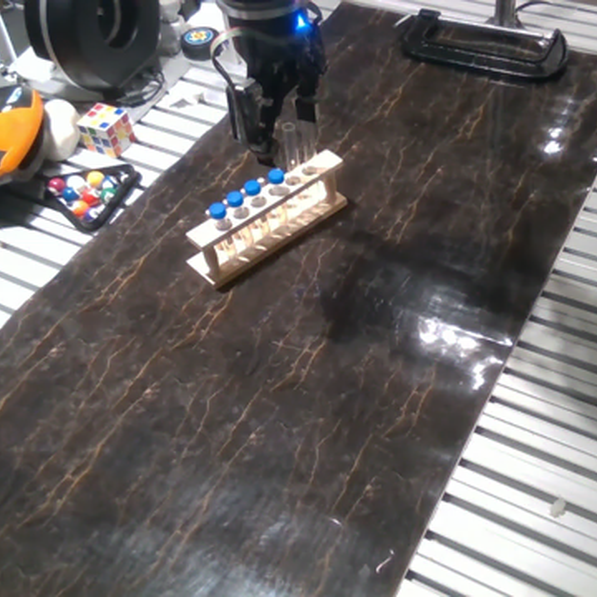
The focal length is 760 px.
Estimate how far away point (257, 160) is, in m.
0.798
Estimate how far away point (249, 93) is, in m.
0.722
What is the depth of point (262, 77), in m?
0.737
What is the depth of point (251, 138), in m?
0.751
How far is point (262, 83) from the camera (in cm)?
74.0
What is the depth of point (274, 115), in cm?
76.5
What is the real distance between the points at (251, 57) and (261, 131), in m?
0.075
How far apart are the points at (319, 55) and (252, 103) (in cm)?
12.4
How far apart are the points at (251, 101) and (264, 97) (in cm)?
4.1
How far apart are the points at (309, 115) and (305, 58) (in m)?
0.061
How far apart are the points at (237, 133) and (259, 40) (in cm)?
9.6
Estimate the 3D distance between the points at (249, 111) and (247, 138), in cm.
3.2
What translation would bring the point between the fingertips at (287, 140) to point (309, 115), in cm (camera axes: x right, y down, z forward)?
2.2, -3.2, 1.9
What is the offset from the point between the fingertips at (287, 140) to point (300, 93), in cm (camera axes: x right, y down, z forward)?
1.4, -5.2, 0.2
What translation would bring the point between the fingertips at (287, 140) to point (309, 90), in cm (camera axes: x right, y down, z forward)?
2.4, -5.3, -0.6
